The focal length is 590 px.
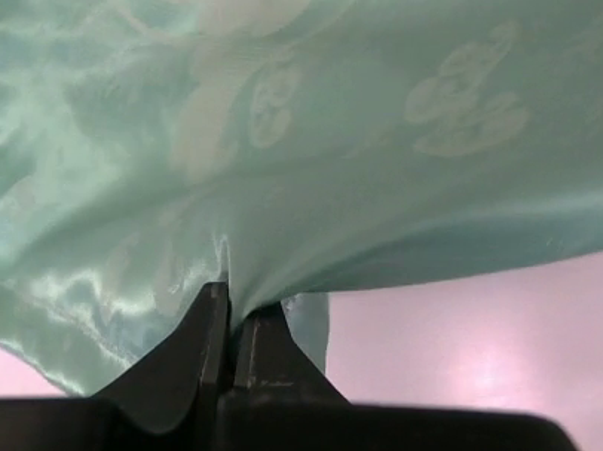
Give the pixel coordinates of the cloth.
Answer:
[276, 98]

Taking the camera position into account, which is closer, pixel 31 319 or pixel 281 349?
pixel 281 349

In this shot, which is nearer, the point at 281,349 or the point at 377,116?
the point at 281,349

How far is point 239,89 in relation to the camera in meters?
0.292

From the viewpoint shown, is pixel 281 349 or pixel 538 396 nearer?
pixel 281 349

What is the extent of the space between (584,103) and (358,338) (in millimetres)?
173

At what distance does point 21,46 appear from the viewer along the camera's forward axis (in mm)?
299

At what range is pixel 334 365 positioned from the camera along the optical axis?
0.344 meters

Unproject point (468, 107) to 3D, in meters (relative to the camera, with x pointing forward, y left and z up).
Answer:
(0.299, -0.083, 0.059)

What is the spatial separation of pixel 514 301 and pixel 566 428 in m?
0.087

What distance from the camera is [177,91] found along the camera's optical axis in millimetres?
295

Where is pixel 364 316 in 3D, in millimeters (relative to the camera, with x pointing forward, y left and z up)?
(342, -36, -53)

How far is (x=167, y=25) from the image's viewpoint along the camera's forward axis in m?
0.293

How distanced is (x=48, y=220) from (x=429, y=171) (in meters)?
0.205

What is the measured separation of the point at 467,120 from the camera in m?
0.300

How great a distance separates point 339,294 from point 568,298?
0.133 meters

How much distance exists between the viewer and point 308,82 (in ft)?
0.958

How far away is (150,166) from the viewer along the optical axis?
299 millimetres
